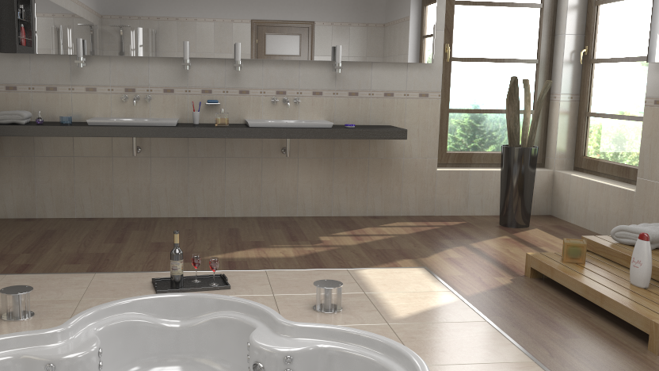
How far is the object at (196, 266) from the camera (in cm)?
394.5
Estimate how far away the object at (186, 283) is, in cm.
390.6
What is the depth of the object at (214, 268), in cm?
388.4
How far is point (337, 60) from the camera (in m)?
5.61
